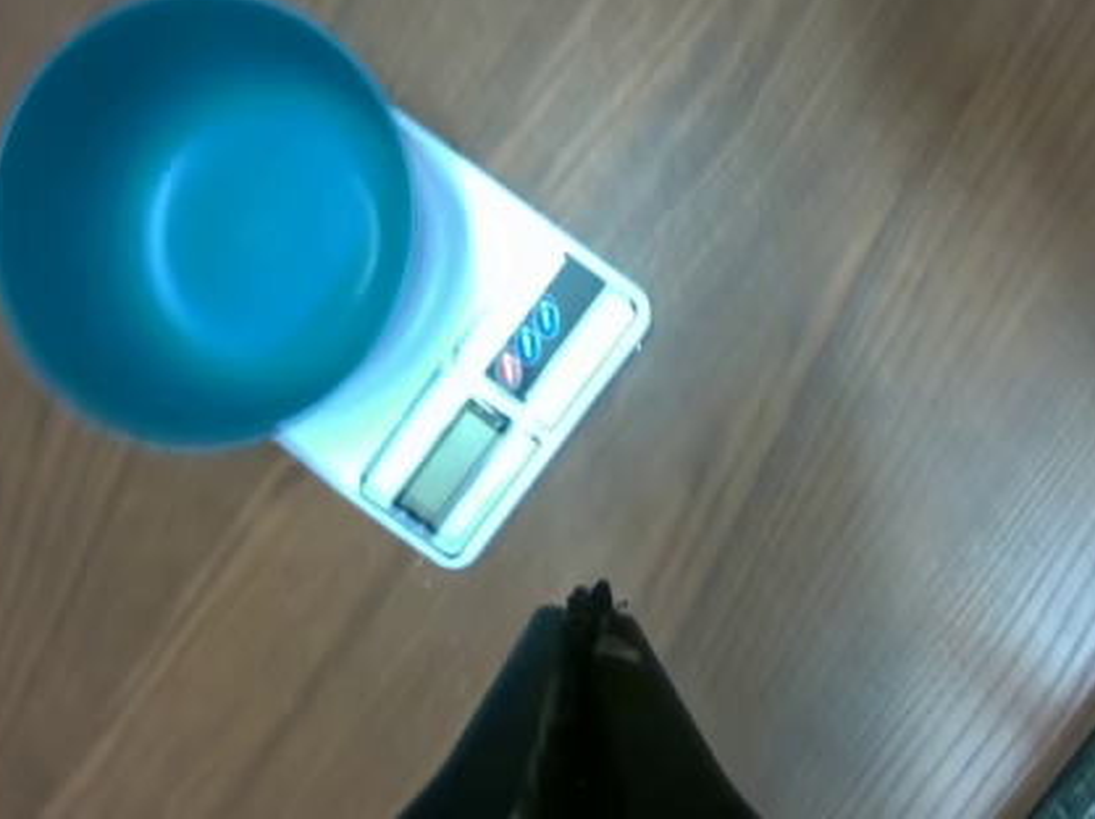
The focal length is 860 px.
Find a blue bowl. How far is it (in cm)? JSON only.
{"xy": [198, 211], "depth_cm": 37.1}
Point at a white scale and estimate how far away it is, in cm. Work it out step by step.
Pixel: (442, 426)
Edges: (329, 482), (532, 211)
Size in pixels = √((532 - 329)² + (482 - 211)²) = 339 px
True size ≈ 15.2 cm
Distance = focal length × true size / size in pixels = 860 × 15.2 / 339 = 38.6 cm
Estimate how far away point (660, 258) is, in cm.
39.1
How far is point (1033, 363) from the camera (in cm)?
37.5
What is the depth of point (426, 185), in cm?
37.1
